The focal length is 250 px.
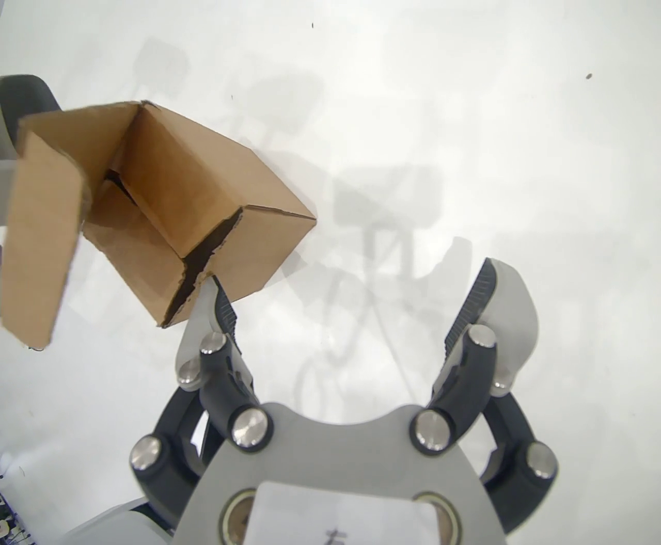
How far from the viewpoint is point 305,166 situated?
0.178 m

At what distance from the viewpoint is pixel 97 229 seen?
4.89 inches

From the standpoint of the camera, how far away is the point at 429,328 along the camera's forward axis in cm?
16.7

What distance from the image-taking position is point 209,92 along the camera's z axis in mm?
193

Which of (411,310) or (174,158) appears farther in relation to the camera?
(411,310)

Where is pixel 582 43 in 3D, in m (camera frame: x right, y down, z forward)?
(0.136, -0.122, 0.127)

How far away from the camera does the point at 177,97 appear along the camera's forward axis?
0.661ft

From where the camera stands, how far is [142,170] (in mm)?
113

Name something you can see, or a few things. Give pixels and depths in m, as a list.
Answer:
- carton (170,206): 0.111 m

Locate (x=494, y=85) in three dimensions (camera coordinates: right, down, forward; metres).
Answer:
(0.090, -0.102, 0.142)

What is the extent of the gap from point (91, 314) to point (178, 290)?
0.264 meters

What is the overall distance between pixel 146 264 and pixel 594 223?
245 mm

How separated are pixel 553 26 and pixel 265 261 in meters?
0.219

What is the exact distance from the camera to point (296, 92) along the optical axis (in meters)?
0.174

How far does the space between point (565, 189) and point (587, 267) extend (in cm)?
4.7

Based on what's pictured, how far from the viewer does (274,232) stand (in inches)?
5.52

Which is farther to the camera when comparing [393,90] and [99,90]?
[99,90]
